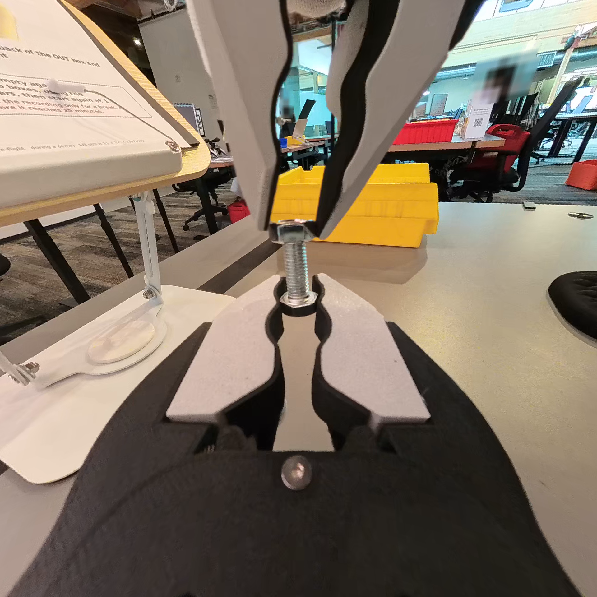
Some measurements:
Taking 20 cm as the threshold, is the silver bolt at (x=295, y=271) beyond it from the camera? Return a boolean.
False
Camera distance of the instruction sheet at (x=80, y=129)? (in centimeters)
19.4 cm
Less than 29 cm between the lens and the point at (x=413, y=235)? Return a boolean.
False
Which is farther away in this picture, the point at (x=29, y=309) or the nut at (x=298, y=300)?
The point at (x=29, y=309)
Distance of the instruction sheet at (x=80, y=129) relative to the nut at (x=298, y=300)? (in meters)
0.230 m
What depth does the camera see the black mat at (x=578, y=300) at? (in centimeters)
25.4 cm
